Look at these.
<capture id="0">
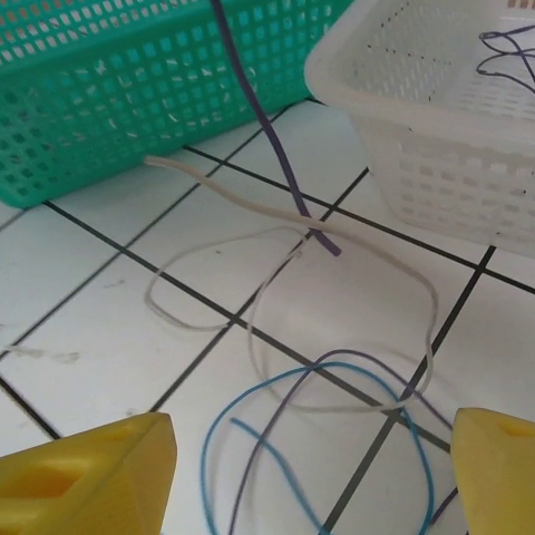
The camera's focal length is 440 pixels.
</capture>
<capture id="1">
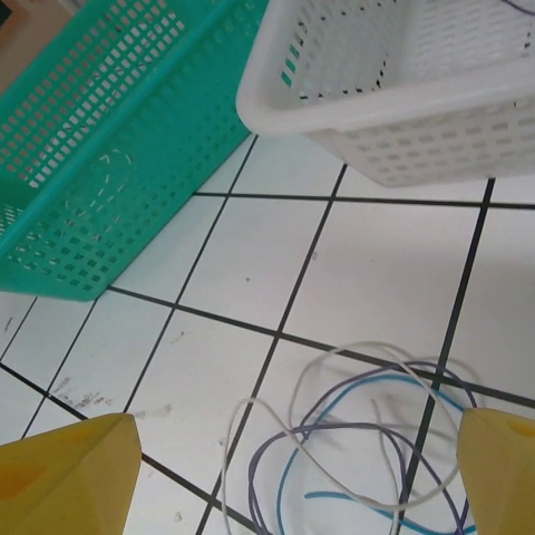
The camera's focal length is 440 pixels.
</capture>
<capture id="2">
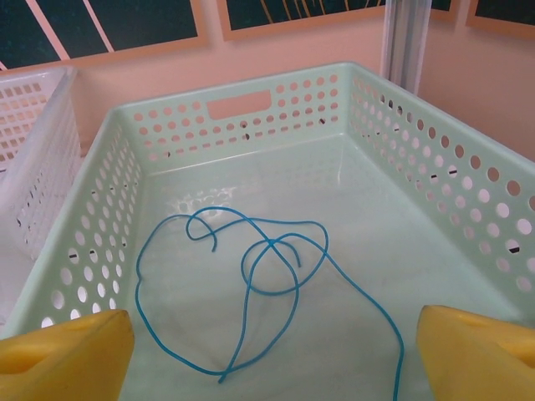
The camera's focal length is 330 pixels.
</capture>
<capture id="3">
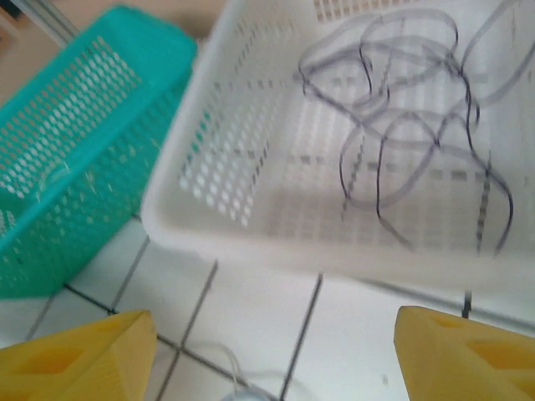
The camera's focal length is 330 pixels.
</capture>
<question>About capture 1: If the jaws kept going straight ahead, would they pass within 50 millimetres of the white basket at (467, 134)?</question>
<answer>Nope.</answer>
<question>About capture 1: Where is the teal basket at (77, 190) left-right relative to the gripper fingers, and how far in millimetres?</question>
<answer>149 millimetres to the left or so.</answer>
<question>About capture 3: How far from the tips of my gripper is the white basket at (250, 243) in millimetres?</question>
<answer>Around 84 millimetres, I'd say.</answer>
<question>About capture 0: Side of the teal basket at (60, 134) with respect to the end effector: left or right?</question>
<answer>Pretty sure it's left.</answer>
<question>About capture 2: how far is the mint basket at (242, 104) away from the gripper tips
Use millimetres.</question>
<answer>That's about 279 millimetres.</answer>
